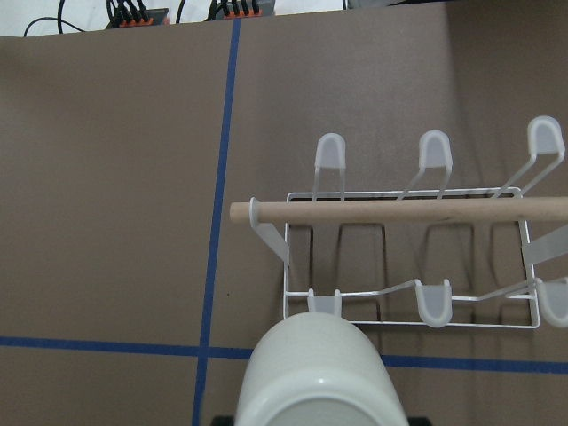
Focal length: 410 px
[request] Please estimate how far the rack seen at x=409, y=306 lies from the cup seen at x=315, y=372.
a) 27.3 cm b) 15.3 cm c) 8.5 cm
[reply] a) 27.3 cm
[request] What's farther from the viewpoint: the cup seen at x=315, y=372 or the surface at x=284, y=180?
a) the cup seen at x=315, y=372 b) the surface at x=284, y=180
[reply] b) the surface at x=284, y=180
[request] Find the real distance, not the image one, between the surface at x=284, y=180 and the surface at x=516, y=36.
a) 51.8 cm b) 30.3 cm
[reply] b) 30.3 cm
[request] For this image, determine the depth of the surface at x=375, y=83.
a) 24.7 cm b) 46.3 cm
[reply] b) 46.3 cm
[request] From this vantage point, how far off is the rack seen at x=409, y=306?
a) 68.8 cm b) 38.9 cm
[reply] b) 38.9 cm
[request] 20 cm: is the surface at x=156, y=311 farther than that from the camera?
a) Yes b) No
[reply] a) Yes
[request] How far does the surface at x=210, y=205 lie from the point of view of this shot?
a) 25.1 cm b) 81.6 cm c) 45.2 cm
[reply] c) 45.2 cm
